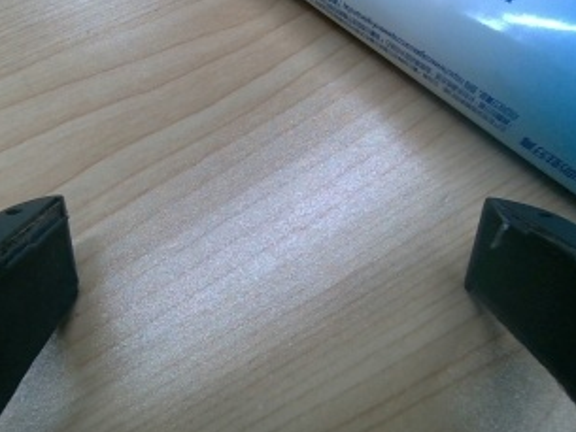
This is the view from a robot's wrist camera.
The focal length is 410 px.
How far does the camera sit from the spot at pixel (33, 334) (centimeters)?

6.8

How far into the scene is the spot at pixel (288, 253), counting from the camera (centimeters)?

10.2

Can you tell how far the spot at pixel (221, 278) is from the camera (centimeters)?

9.7

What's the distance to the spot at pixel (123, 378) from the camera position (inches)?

3.4

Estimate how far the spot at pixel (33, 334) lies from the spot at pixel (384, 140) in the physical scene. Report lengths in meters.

0.097

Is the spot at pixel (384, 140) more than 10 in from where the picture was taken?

No.

